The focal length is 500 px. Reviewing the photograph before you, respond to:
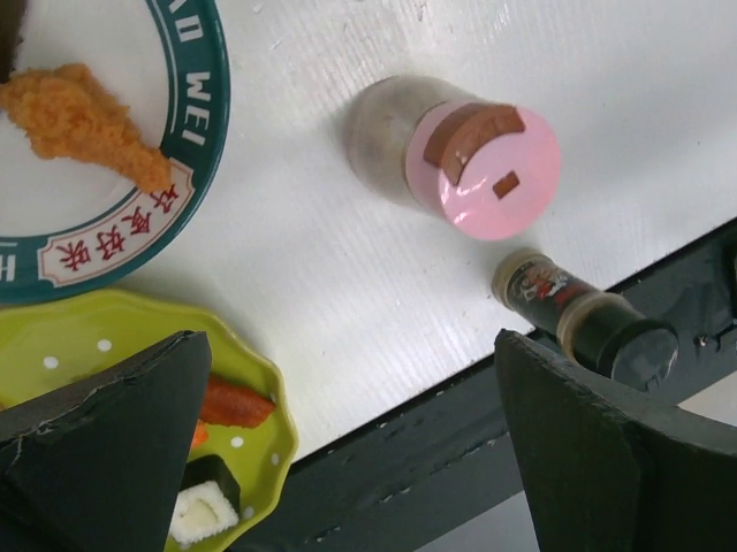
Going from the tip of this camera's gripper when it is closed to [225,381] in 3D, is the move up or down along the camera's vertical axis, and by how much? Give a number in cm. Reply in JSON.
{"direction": "down", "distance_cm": 3.9}

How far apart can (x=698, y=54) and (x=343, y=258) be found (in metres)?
0.237

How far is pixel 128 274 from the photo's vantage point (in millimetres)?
258

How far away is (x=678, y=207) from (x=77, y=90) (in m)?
0.346

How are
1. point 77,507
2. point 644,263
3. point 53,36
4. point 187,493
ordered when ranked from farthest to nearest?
point 644,263, point 187,493, point 53,36, point 77,507

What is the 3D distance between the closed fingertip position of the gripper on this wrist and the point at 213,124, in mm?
130

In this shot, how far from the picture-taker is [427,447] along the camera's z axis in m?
0.357

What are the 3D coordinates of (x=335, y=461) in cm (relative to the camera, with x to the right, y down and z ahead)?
(-2.3, 12.8, 34.2)

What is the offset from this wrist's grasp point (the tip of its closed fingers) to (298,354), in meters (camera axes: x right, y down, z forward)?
(-0.037, 0.028, 0.153)

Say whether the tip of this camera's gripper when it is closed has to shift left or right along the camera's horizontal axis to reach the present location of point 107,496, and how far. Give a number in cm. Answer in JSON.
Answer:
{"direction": "left", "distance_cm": 4.2}

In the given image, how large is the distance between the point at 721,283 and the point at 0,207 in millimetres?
453

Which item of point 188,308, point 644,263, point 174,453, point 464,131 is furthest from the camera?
point 644,263

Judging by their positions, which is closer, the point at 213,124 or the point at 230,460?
the point at 213,124

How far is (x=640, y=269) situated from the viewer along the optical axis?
0.343 m

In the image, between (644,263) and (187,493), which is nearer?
(187,493)

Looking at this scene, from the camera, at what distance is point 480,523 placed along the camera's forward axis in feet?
1.315

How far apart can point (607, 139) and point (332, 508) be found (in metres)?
0.305

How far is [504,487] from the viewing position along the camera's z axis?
391 millimetres

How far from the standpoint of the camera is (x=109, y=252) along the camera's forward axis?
236 mm

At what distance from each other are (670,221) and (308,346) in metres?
0.251

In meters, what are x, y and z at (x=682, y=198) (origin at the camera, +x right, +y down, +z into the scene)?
(0.204, -0.050, 0.329)

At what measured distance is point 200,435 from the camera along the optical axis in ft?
0.905

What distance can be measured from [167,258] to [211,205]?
37mm

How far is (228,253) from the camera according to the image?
26.7 cm

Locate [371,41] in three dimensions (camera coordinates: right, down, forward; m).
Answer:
(0.001, -0.115, 0.246)

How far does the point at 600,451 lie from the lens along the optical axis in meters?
0.086

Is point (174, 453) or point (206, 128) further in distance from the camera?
point (206, 128)
